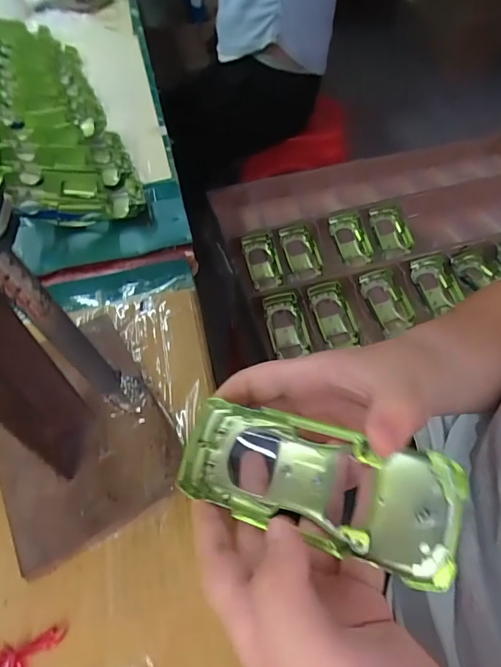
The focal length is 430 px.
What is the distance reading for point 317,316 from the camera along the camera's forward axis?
25.29 inches

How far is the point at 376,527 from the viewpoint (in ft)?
0.630

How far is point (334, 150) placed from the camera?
114.2cm

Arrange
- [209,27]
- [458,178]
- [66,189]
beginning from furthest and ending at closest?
[209,27], [458,178], [66,189]

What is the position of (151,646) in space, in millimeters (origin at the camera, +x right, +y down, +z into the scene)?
(-47, 149, 202)

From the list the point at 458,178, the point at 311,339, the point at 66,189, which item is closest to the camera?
the point at 66,189

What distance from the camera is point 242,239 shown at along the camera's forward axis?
0.725 m

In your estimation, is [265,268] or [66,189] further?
[265,268]

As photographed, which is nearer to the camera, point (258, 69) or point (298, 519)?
point (298, 519)

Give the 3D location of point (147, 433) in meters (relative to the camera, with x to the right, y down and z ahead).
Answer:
(-0.063, 0.062, 0.261)

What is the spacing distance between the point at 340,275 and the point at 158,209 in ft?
1.042

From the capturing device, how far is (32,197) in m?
0.424

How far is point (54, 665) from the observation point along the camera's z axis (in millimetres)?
201

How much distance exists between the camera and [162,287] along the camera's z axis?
1.190 ft

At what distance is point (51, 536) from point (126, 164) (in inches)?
15.51

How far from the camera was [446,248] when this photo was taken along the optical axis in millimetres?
679

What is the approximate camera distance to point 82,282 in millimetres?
365

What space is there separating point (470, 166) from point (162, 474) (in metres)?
0.935

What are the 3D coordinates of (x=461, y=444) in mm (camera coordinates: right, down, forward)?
(173, 91, 349)

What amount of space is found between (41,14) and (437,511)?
1148 millimetres

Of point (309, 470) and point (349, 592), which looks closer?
point (349, 592)

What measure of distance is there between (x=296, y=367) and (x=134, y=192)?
0.972 feet

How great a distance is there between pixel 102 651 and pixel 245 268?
55.5 cm
